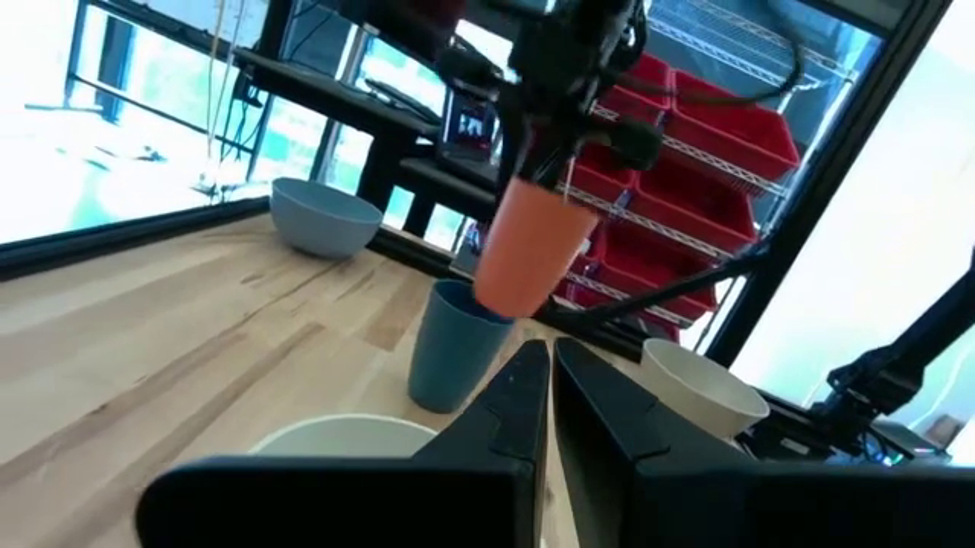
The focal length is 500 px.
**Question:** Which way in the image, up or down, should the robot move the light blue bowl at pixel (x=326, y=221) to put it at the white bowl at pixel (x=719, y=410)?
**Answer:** Down

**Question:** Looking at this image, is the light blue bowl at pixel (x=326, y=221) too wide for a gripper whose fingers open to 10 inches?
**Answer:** No

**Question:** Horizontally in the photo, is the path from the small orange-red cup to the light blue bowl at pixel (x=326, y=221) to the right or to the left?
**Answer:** Left

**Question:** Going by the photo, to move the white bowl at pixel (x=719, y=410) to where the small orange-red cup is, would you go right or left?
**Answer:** Left

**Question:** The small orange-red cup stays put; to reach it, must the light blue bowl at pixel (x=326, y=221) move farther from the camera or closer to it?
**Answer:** Closer

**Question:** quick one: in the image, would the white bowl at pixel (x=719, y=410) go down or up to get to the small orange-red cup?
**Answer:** Up

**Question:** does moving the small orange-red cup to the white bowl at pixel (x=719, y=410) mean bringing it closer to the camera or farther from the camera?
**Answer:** Farther

